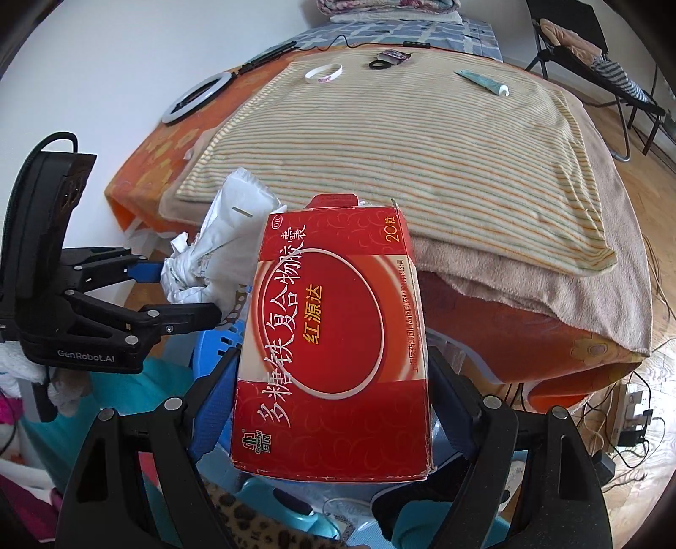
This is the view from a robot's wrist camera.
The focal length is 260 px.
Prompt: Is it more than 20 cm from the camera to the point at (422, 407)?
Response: No

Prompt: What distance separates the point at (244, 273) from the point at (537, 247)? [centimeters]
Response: About 22.6 cm apart.

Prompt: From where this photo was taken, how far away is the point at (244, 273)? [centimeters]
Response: Roughly 16.5 cm.

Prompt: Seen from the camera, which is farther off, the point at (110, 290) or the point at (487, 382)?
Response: The point at (110, 290) lies farther out.

